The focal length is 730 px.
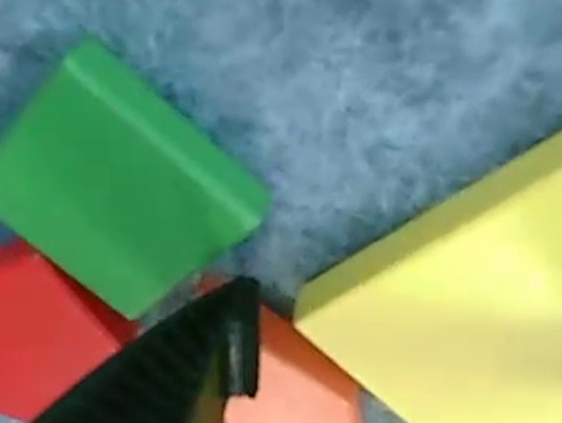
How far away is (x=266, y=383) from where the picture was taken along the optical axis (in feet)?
0.431

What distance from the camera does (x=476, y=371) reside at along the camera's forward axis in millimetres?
120

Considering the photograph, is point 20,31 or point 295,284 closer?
point 20,31

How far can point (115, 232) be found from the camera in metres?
0.114

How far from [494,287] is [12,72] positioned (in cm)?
7.9

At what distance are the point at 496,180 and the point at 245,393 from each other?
0.163 feet

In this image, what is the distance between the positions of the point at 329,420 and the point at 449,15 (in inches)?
3.01

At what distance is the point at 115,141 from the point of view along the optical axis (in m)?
0.104

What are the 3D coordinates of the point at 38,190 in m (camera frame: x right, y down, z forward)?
(-0.037, -0.003, 0.112)

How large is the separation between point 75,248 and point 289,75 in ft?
0.148

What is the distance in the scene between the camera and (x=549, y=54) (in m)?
0.094

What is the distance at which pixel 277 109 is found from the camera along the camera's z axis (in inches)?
4.19

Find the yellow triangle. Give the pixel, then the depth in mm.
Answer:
(507, 294), 109 mm

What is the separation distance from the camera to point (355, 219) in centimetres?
11.6

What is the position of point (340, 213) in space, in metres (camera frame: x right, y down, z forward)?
(0.010, 0.000, 0.116)

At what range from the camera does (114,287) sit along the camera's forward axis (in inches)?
4.80
